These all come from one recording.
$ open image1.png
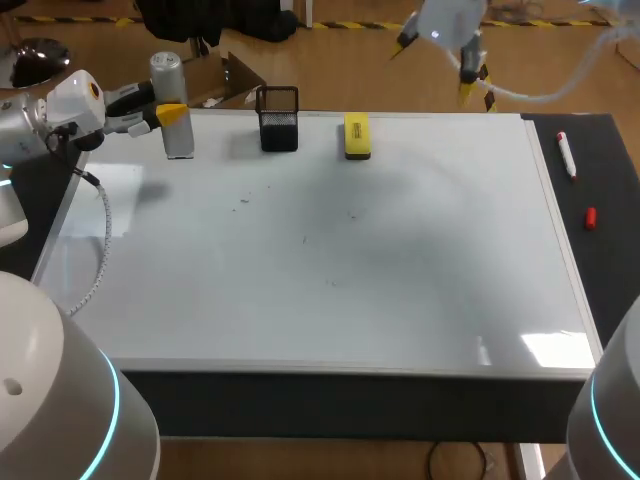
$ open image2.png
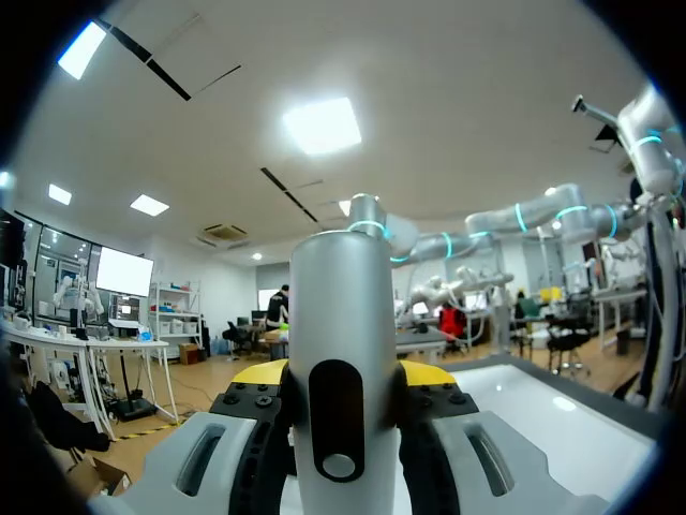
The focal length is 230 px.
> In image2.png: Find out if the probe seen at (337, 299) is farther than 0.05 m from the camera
Yes
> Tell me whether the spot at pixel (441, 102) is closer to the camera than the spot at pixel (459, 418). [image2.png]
No
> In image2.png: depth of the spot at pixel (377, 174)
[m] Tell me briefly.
Around 2.69 m.
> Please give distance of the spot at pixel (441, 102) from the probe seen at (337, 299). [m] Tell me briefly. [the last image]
2.22 m or so.
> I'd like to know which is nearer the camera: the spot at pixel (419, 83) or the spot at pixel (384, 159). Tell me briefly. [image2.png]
The nearer one is the spot at pixel (419, 83).
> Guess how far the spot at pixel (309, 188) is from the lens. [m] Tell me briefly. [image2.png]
Its depth is about 2.90 m.
